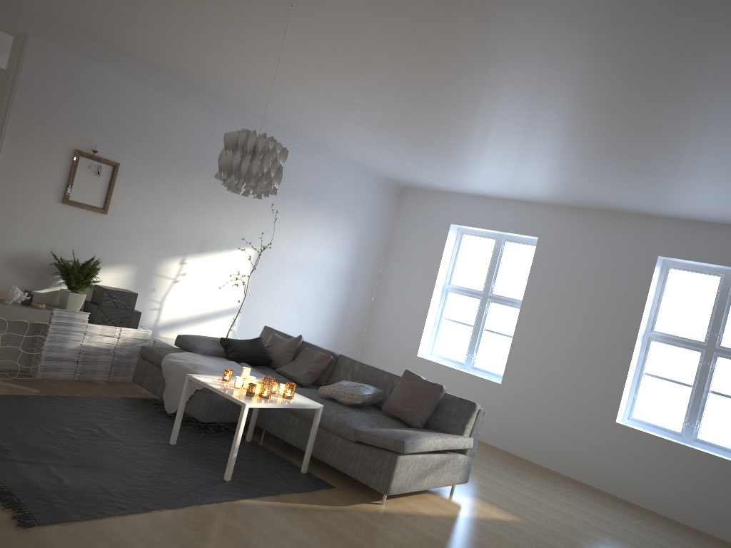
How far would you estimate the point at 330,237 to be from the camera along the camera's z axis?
25.4ft

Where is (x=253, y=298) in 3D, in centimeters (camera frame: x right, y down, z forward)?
(-125, 16, 703)

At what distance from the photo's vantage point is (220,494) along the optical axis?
3.73 m

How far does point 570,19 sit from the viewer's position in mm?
2816

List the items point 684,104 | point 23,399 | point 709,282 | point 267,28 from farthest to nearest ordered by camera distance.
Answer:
point 709,282 → point 23,399 → point 267,28 → point 684,104

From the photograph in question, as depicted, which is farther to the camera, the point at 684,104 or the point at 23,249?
the point at 23,249

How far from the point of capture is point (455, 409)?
4.87 metres

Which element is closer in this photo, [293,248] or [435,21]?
[435,21]

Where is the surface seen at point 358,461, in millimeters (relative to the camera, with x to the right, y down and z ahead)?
(-52, 1223, 4363)

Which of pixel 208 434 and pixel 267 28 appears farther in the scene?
pixel 208 434

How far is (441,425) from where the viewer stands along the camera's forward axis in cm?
487

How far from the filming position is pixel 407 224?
8374mm

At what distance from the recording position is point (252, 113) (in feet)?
20.8

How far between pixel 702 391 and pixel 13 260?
20.5 feet

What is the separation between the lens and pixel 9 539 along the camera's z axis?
2.69 meters

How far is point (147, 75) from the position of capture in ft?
18.4

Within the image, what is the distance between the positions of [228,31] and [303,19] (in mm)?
742

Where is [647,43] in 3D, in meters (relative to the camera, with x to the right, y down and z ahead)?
(1.27, -1.09, 2.85)

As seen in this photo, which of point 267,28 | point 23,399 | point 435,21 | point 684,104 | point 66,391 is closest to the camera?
point 435,21

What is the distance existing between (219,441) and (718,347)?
4682 millimetres

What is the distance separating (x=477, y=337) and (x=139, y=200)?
4157 millimetres

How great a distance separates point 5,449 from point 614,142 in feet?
14.1

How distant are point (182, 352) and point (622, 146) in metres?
3.84
